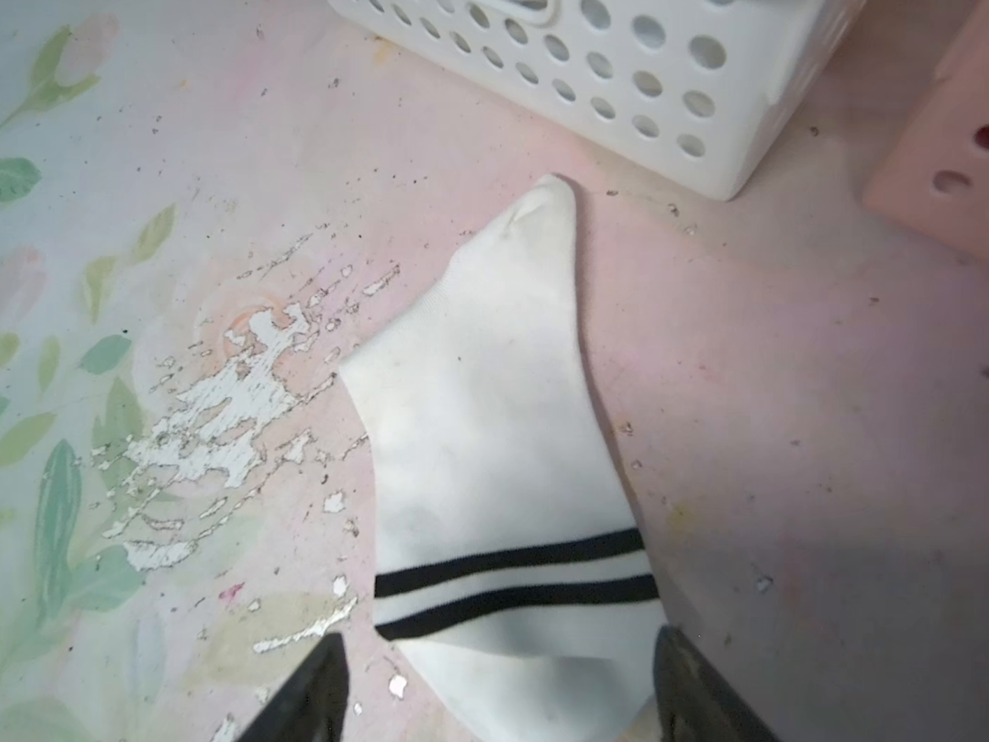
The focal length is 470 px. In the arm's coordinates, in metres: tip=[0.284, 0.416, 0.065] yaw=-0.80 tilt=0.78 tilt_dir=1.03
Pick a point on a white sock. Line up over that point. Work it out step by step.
White sock: pixel (516, 596)
Spot straight below the gripper: (529, 610)
Gap right in the picture ≈ -0.004 m
Gap up in the picture ≈ 0.003 m
Picture right, in the arm's axes = (cos(yaw), sin(yaw)) = (cos(-0.80), sin(-0.80)) = (0.697, -0.717)
Picture up, in the arm's axes = (-sin(yaw), cos(yaw)) = (0.717, 0.697)
Move = gap right × picture right + gap up × picture up = -0.004 × (0.697, -0.717) + 0.003 × (0.717, 0.697) = (-0.001, 0.005) m
Goal = tip + move = (0.284, 0.416) + (-0.001, 0.005) = (0.283, 0.421) m
Distance to move = √((-0.001)² + 0.005²) = 0.005 m
Lined up to begin with (within 0.02 m)? 0.005 < 0.02, so yes
